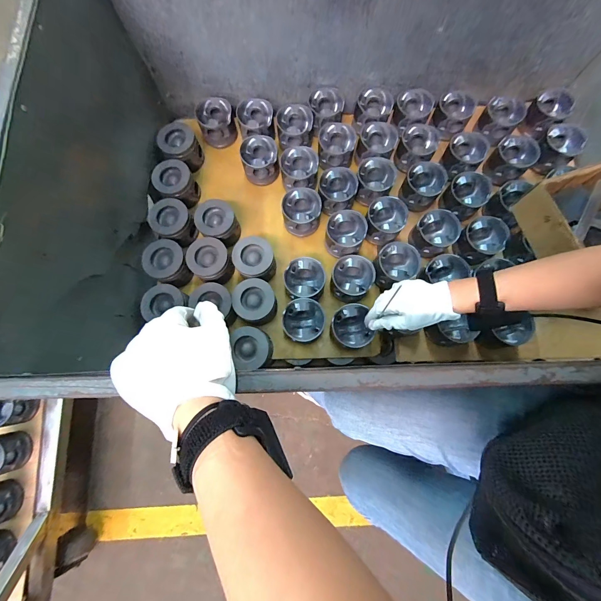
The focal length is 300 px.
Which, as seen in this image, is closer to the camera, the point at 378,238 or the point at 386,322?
the point at 386,322

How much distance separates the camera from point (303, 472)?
0.847 meters

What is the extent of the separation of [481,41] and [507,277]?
1.948ft

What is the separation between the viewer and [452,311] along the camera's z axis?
0.449m

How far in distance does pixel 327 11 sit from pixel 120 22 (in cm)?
40.8

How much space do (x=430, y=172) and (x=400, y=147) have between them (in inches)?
4.37

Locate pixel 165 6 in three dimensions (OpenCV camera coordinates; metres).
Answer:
(-0.257, -0.560, 0.562)

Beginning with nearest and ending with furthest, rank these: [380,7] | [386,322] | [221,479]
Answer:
[221,479]
[386,322]
[380,7]

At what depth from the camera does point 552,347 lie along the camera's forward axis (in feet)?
2.180

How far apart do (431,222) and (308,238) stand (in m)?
0.279

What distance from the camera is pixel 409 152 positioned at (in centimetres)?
69.5

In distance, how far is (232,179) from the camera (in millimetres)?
760

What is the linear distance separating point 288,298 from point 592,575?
56.5 cm

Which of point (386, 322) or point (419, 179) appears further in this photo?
point (419, 179)

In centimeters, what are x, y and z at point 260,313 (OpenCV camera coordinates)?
(-8.3, 2.7, 61.1)

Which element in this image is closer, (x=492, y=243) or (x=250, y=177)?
(x=492, y=243)

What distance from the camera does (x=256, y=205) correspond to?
73.7 cm

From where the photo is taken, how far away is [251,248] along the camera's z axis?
64.4 cm

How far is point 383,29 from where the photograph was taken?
24.45 inches

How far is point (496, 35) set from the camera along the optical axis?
633mm

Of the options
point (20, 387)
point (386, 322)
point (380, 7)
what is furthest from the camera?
point (380, 7)

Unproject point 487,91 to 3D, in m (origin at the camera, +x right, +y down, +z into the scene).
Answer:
(0.473, -0.530, 0.749)

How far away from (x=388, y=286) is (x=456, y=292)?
21.9cm
